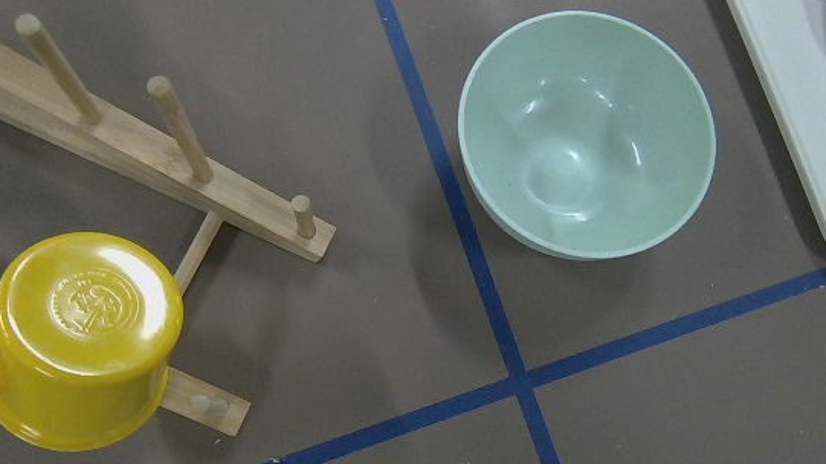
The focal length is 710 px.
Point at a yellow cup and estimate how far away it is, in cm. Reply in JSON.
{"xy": [66, 360], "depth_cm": 25.8}
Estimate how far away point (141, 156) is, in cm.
34.5
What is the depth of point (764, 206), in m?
0.423
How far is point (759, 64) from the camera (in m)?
0.430
